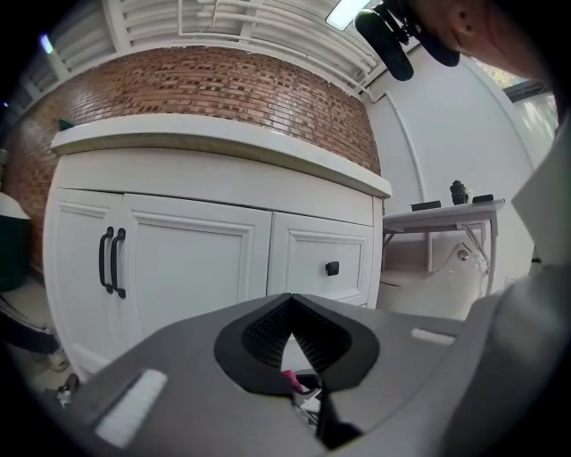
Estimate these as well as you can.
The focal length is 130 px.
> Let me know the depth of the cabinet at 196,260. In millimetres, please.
201
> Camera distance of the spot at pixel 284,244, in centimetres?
25.5
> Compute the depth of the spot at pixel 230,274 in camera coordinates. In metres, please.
0.219
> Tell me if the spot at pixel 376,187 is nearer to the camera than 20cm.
no
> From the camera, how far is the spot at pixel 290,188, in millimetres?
270
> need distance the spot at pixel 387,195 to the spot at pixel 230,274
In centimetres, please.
46.6
